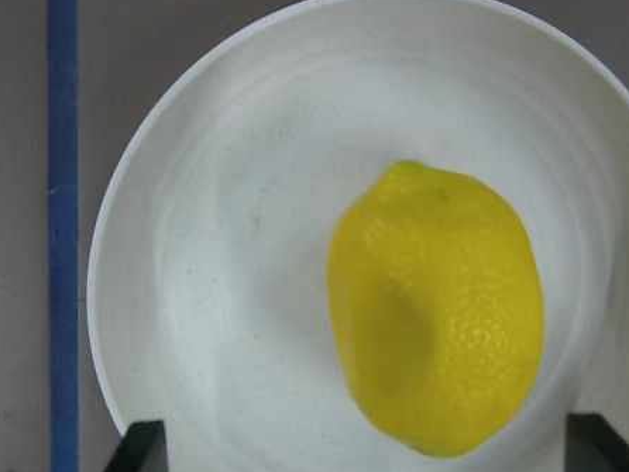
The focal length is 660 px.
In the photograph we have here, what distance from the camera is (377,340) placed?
0.181 m

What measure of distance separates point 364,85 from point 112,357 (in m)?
0.122

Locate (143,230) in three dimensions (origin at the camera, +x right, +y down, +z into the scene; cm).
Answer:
(-5.7, -0.2, 21.7)

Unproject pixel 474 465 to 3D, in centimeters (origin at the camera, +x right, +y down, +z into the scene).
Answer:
(5.9, 8.5, 24.9)

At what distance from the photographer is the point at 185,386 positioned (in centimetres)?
23.3

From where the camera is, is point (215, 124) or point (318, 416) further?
point (318, 416)

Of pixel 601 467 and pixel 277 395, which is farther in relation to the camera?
pixel 277 395

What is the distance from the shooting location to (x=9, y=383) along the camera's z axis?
0.773 feet

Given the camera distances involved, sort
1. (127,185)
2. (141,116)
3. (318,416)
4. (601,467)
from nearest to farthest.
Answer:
(601,467) < (127,185) < (141,116) < (318,416)

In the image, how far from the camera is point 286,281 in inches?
9.20

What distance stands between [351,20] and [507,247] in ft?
0.282

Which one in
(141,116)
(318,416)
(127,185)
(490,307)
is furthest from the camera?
(318,416)

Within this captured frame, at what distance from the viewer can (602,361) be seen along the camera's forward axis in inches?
9.66

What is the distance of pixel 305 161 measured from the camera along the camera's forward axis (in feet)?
0.743

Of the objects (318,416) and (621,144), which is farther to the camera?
(318,416)

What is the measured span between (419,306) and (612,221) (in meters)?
0.101

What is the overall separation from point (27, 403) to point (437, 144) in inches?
6.79

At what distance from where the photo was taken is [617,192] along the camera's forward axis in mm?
230

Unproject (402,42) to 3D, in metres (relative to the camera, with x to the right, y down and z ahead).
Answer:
(0.029, -0.064, 0.215)

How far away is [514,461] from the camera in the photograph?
0.248 m

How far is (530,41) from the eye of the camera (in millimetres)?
210

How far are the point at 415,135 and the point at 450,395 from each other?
91 millimetres

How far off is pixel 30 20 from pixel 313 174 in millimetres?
108
